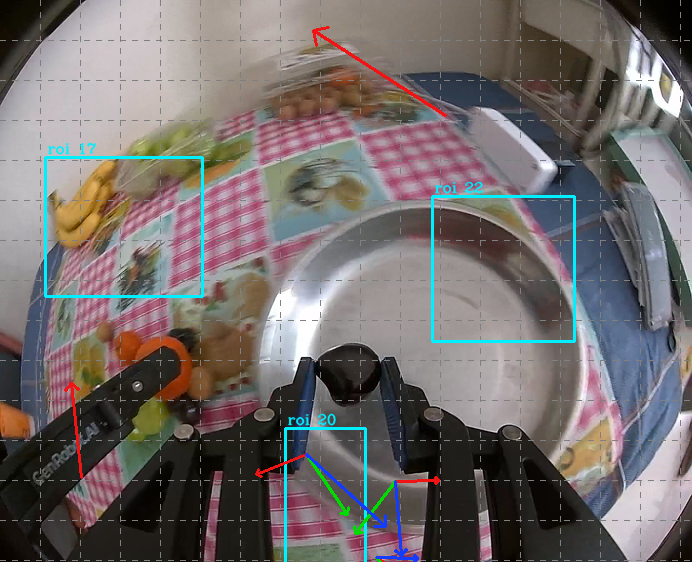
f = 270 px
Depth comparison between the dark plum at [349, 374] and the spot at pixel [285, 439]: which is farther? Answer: The dark plum at [349, 374] lies farther out.
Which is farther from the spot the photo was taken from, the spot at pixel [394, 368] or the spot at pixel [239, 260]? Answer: The spot at pixel [239, 260] is more distant.
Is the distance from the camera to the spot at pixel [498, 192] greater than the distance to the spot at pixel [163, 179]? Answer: no
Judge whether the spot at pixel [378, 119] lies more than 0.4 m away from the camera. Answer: no
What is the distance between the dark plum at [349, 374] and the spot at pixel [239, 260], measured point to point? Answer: 0.175 m or so.
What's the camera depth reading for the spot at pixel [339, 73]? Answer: Its depth is about 0.243 m.
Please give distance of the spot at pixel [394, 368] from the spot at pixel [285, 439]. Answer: It comes to 0.057 m.
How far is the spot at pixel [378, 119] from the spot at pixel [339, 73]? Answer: I'd say 0.082 m.
